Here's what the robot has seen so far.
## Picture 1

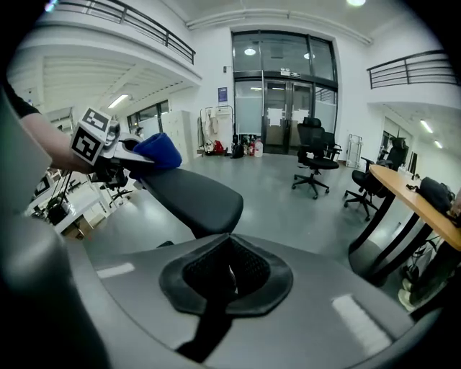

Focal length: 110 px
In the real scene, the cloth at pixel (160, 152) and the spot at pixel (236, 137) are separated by 329.7 cm, point to point.
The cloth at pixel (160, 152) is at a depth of 21.9 cm.
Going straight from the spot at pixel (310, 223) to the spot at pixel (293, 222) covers 19.3 cm.
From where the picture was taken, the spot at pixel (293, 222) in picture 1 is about 102.4 cm away.
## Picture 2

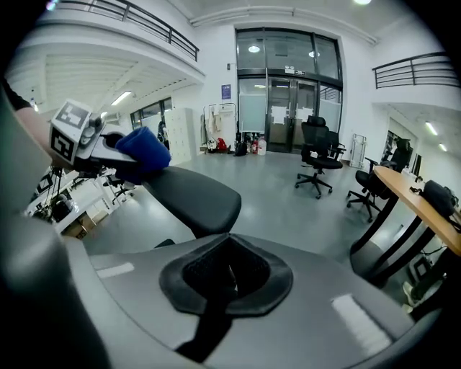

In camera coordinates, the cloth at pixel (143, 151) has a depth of 16.8 cm.
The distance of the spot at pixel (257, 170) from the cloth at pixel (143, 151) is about 214.9 cm.
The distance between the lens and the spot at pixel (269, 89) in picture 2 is 266.2 cm.
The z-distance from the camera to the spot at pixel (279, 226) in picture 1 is 100.2 cm.
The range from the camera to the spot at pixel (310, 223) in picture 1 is 97.2 cm.
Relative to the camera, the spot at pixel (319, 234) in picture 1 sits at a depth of 84.1 cm.
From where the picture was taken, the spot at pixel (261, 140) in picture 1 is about 348.6 cm away.
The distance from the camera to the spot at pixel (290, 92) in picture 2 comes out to 253.6 cm.
